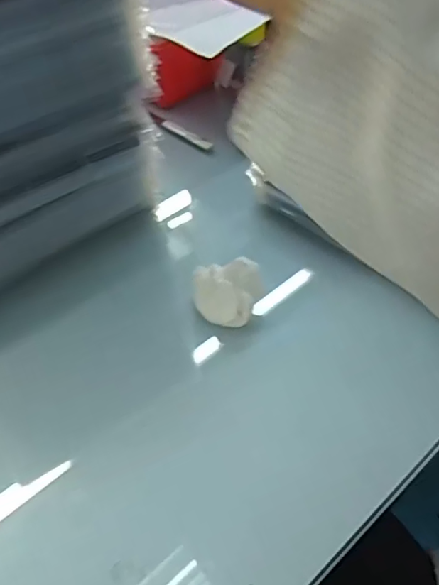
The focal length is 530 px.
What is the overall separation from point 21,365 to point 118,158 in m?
0.22

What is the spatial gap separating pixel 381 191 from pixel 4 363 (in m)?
0.40

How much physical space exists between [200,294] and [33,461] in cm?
27.2

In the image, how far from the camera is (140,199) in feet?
1.63

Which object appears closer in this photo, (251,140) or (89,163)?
(251,140)

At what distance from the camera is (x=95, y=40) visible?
1.312 ft

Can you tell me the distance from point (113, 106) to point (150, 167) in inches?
2.75

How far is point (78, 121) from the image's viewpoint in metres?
0.43

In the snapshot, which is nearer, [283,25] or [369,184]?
[283,25]

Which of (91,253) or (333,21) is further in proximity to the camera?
(91,253)

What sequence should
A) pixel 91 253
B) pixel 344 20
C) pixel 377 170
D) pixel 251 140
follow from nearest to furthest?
pixel 344 20 → pixel 377 170 → pixel 251 140 → pixel 91 253

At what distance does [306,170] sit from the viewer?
0.934 ft

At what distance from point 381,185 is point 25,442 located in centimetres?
45.2

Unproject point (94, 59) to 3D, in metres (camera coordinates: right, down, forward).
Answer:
(-0.095, -0.178, 0.406)

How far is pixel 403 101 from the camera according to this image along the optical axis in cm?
24.0

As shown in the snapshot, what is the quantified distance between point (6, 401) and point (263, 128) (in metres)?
0.40

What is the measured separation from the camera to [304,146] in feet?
0.91

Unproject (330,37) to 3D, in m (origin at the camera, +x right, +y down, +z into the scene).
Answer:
(0.050, -0.114, 0.236)

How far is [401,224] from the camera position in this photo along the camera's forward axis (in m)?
0.28

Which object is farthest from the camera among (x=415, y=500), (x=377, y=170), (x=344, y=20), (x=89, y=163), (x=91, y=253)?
(x=415, y=500)

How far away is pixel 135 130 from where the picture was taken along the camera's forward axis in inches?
18.47

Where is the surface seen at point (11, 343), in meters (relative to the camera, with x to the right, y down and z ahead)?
(-0.197, 0.048, 0.507)

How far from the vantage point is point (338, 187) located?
28.3 centimetres
